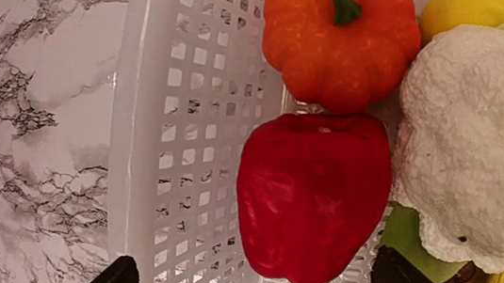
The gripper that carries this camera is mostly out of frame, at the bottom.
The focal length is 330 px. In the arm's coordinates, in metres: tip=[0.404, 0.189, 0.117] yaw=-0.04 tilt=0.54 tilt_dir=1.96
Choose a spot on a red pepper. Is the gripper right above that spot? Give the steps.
Red pepper: pixel (315, 180)
Where the gripper would land: (276, 230)
Error right in the image ≈ 0.018 m
Error up in the image ≈ 0.026 m
Image right, in the arm's axes = (cos(yaw), sin(yaw)) = (cos(-0.04), sin(-0.04)) = (0.999, -0.040)
Image up, in the arm's axes = (-sin(yaw), cos(yaw)) = (0.040, 0.999)
Move = error right · image right + error up · image up = 0.018 · (0.999, -0.040) + 0.026 · (0.040, 0.999) = (0.019, 0.025) m
Goal = tip + move = (0.404, 0.189) + (0.019, 0.025) = (0.423, 0.214) m
Distance to move = √(0.019² + 0.025²) = 0.031 m
Lined up (within 0.02 m)? 0.031 ≥ 0.02, so no
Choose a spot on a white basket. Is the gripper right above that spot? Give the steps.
White basket: pixel (197, 86)
Where the gripper would land: (276, 230)
Error right in the image ≈ -0.028 m
Error up in the image ≈ 0.063 m
Image right, in the arm's axes = (cos(yaw), sin(yaw)) = (cos(-0.04), sin(-0.04)) = (0.999, -0.040)
Image up, in the arm's axes = (-sin(yaw), cos(yaw)) = (0.040, 0.999)
Move = error right · image right + error up · image up = -0.028 · (0.999, -0.040) + 0.063 · (0.040, 0.999) = (-0.025, 0.064) m
Goal = tip + move = (0.404, 0.189) + (-0.025, 0.064) = (0.379, 0.253) m
Distance to move = √((-0.025)² + 0.064²) = 0.069 m
Lined up (within 0.02 m)? 0.069 ≥ 0.02, so no
